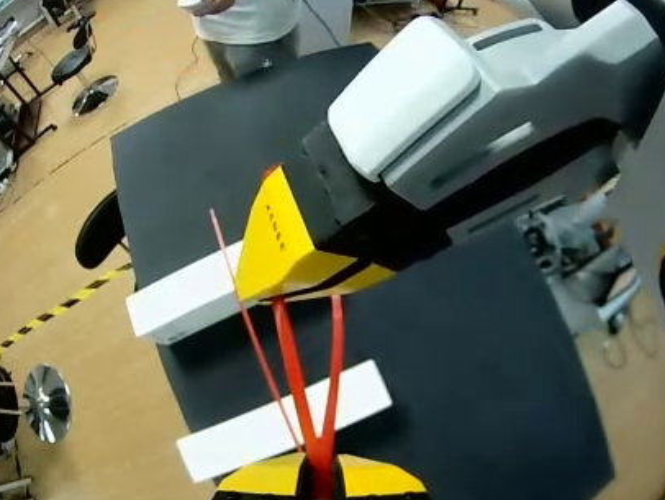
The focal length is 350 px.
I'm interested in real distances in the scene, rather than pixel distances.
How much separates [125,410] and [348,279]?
148.7cm

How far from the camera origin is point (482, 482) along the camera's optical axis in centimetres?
44.3

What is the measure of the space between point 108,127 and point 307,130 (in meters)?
1.71

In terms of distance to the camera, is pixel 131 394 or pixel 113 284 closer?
pixel 131 394

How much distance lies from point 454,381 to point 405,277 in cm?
18.9

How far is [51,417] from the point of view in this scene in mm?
1080

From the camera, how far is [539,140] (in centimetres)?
6.7

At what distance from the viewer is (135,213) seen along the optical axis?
0.60 m

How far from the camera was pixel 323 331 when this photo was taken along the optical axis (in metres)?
0.53

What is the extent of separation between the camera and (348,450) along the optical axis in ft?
1.52

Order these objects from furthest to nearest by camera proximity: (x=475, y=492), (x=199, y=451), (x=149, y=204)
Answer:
(x=149, y=204)
(x=475, y=492)
(x=199, y=451)

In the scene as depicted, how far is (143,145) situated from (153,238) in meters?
0.24

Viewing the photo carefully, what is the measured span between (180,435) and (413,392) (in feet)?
3.51

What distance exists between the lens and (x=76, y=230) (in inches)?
56.35

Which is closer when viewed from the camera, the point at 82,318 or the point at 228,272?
the point at 228,272

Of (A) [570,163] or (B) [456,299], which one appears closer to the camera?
(A) [570,163]

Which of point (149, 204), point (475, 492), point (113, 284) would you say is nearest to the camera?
point (475, 492)

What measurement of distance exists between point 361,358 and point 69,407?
147.2 centimetres

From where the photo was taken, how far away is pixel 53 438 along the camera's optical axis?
1049 mm

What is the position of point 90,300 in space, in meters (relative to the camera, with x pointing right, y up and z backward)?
(-1.106, -0.187, -1.301)

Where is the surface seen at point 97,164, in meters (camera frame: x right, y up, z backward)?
(-1.292, 0.534, -1.582)

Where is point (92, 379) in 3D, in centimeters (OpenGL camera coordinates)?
(-105.7, -52.0, -117.5)

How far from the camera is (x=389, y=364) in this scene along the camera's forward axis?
0.52m
